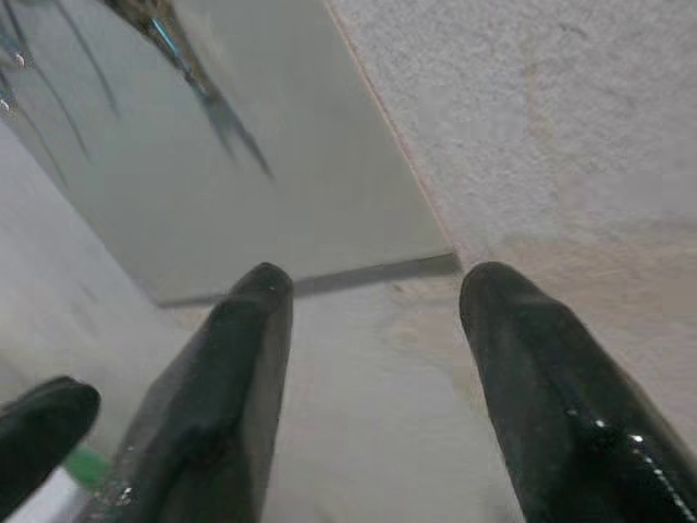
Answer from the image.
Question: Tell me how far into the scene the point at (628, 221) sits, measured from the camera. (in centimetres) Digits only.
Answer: 11.6

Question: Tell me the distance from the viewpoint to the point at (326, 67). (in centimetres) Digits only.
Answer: 13.6

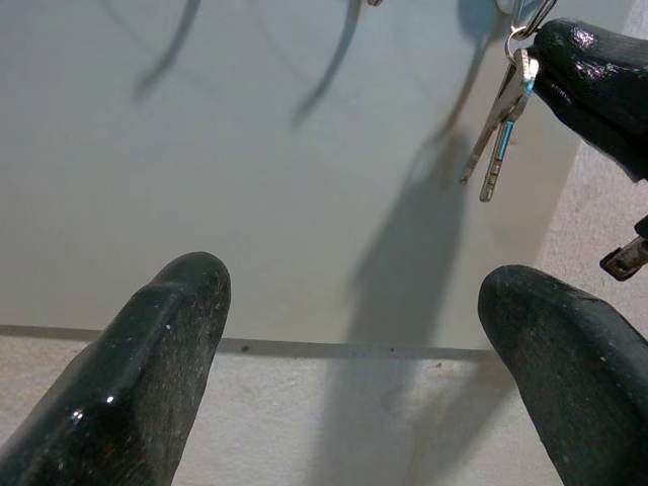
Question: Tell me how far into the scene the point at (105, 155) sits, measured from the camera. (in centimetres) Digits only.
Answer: 17.1

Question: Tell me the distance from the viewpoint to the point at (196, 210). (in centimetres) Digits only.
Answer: 18.5

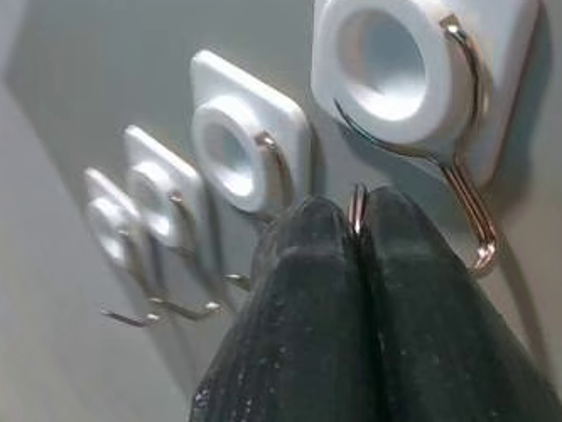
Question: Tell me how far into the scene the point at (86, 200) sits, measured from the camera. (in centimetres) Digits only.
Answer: 30.8

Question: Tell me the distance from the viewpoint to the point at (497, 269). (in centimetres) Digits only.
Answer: 12.0

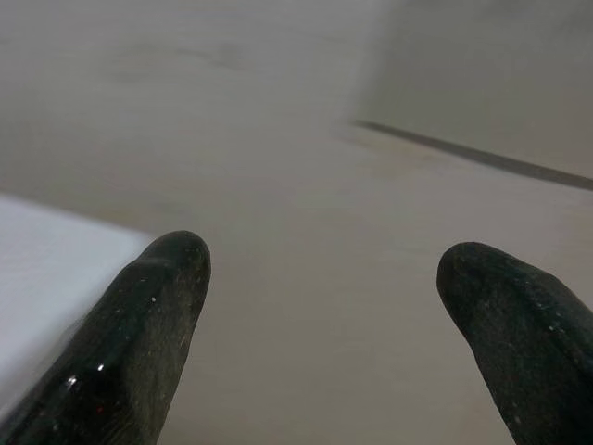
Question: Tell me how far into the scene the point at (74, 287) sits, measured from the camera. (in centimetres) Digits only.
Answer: 26.9

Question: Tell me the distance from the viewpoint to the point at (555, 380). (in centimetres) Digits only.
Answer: 6.2

